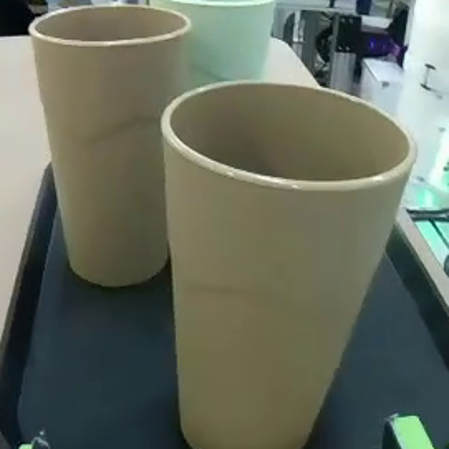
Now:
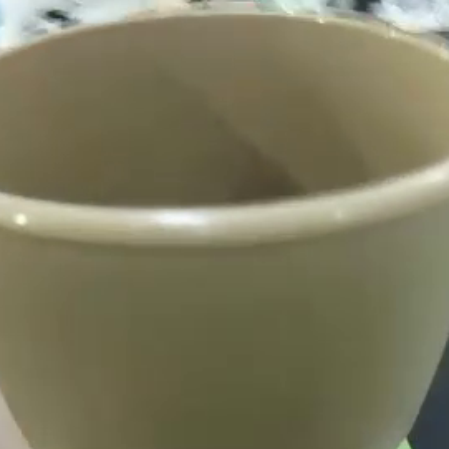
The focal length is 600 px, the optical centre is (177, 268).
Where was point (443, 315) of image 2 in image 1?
on the gripper
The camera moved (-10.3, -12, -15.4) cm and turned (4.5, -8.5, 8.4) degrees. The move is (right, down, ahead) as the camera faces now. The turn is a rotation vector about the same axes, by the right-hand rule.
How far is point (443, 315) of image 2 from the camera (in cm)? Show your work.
In image 1: it moves with the camera, so can't triangulate
Estimated depth ≈ 6.9 cm
